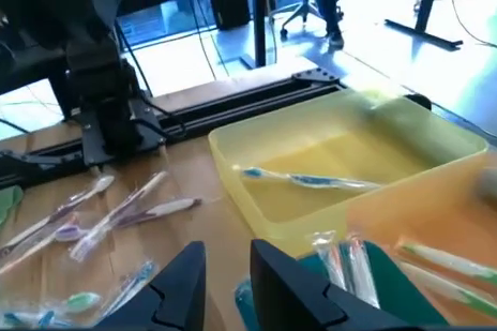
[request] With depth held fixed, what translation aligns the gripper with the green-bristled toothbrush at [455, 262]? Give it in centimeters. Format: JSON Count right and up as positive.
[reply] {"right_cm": 22.6, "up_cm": -11.7}
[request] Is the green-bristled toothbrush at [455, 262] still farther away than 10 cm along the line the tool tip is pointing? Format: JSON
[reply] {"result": true}
